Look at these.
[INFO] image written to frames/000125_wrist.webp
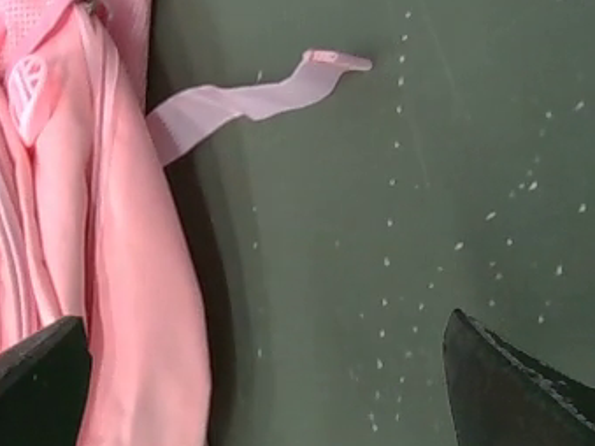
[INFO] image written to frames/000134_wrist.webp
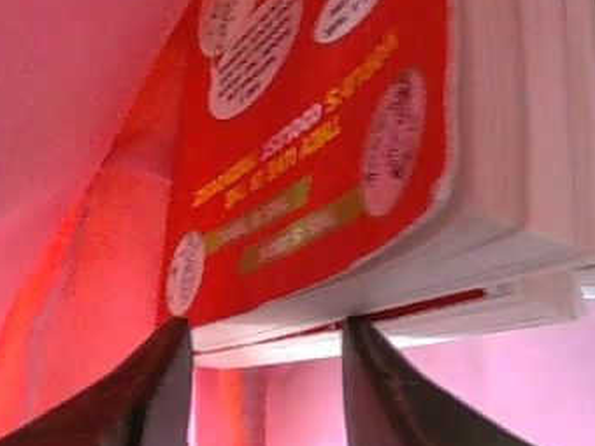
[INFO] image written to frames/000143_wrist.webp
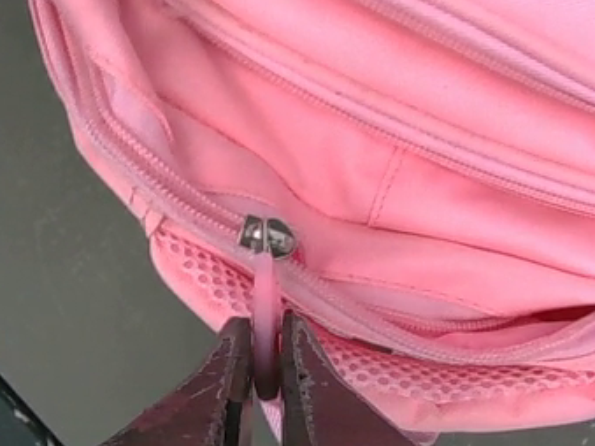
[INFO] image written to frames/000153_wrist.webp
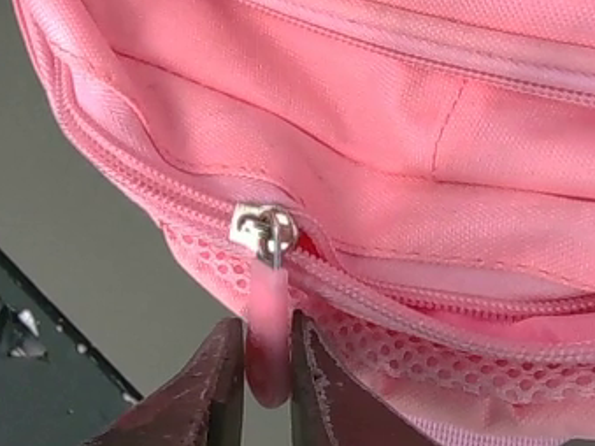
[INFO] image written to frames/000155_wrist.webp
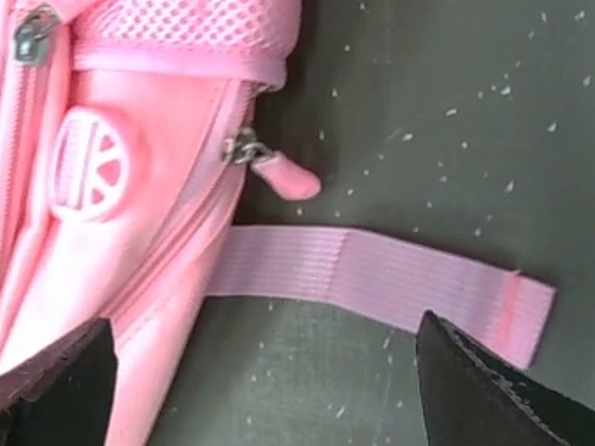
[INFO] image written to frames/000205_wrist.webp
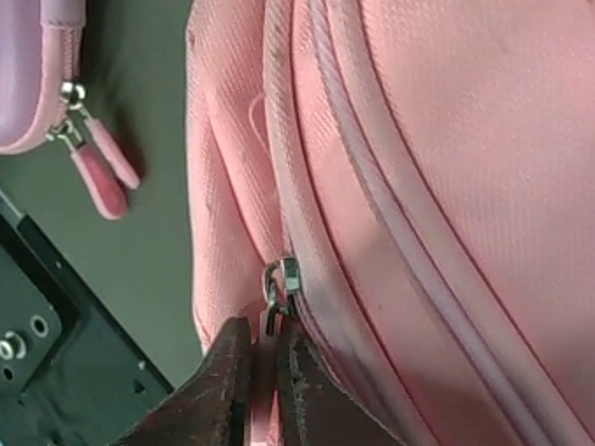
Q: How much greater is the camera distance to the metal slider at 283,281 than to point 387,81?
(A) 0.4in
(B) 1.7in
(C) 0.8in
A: C
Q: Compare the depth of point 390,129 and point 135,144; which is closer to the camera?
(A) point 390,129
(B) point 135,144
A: A
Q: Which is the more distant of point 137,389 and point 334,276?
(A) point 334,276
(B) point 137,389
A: B
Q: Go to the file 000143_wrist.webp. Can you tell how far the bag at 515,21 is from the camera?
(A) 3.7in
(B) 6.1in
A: B
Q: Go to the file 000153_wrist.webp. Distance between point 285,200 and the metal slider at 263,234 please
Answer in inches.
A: 0.4in
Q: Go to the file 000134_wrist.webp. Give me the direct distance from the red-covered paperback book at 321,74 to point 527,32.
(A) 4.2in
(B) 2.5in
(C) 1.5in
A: C
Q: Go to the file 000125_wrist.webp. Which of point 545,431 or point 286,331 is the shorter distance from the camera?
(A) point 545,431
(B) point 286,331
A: A
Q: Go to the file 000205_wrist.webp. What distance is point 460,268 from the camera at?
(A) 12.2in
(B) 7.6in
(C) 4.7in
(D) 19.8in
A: C
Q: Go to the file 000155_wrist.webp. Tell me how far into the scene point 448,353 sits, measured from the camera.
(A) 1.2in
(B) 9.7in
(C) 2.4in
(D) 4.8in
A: D
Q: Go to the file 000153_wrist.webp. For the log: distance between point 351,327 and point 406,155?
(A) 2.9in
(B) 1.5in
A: B
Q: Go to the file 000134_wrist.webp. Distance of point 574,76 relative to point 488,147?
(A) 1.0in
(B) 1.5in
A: A
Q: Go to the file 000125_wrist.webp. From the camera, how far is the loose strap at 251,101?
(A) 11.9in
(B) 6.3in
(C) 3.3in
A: A
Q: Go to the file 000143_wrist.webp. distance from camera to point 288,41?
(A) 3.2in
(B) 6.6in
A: B
